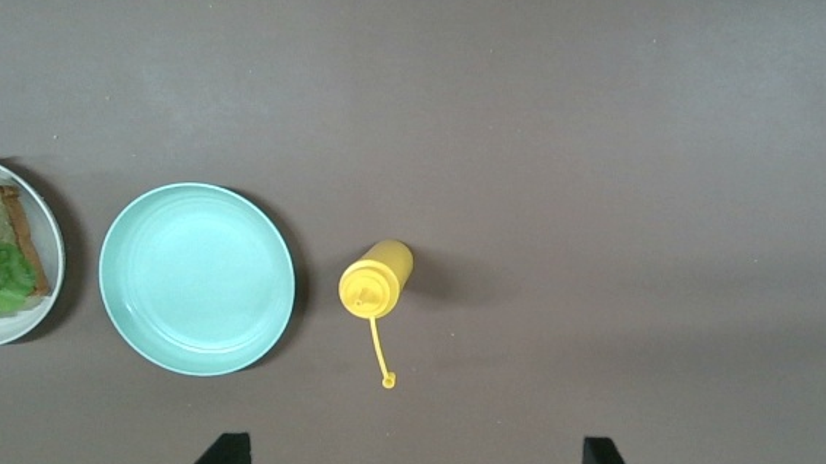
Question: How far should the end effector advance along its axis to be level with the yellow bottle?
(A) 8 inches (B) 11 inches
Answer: B

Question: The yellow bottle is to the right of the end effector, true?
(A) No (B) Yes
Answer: A

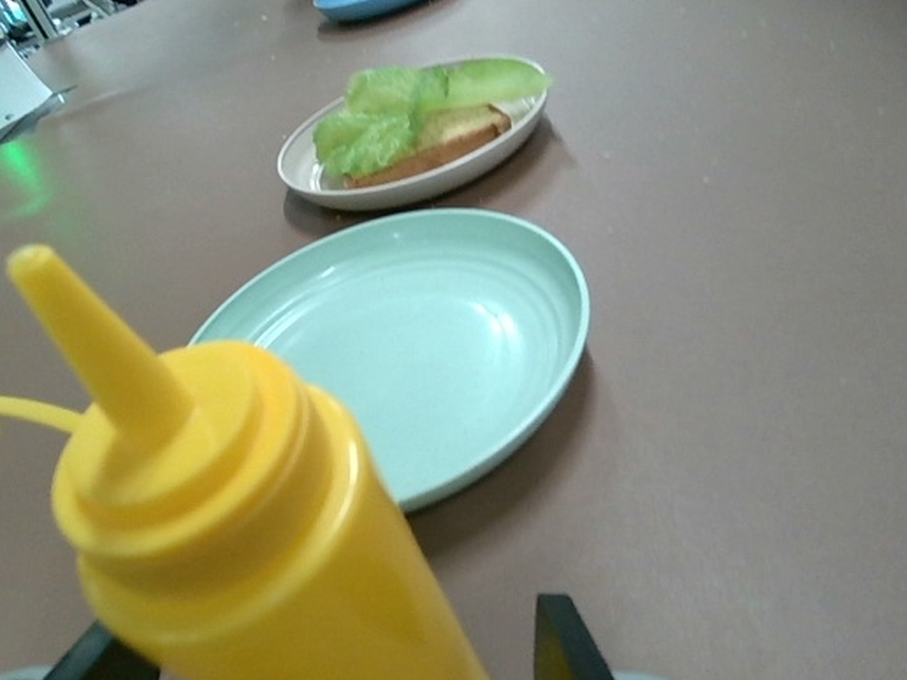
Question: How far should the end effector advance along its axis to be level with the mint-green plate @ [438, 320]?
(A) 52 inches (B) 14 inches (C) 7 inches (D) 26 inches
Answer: C

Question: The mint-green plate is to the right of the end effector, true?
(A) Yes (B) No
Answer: A

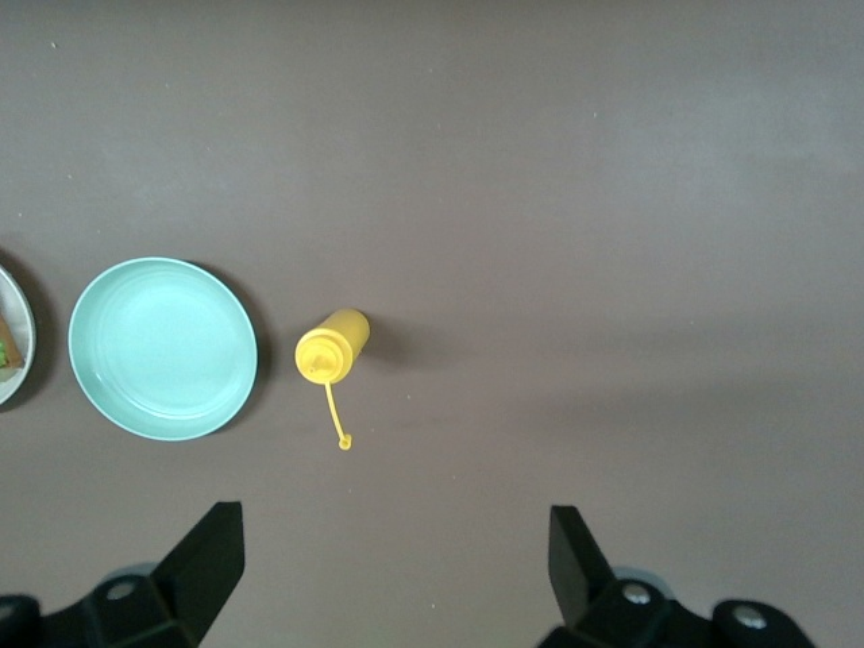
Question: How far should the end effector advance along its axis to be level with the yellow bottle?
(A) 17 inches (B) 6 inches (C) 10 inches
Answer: C

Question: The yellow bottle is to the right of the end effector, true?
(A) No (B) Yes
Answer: A

